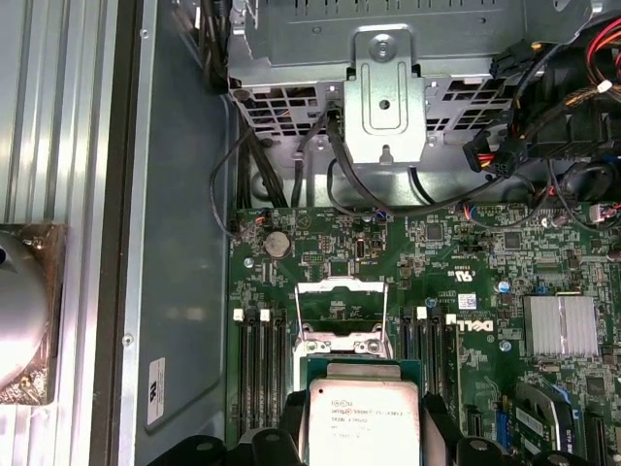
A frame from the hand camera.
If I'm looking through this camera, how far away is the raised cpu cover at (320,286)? Maybe 25.6 cm.
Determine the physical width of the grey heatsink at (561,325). The grey heatsink at (561,325): about 4.7 cm.
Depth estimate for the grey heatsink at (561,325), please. The depth is 27.2 cm.
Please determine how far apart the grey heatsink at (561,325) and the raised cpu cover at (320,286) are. It comes to 17.6 cm.
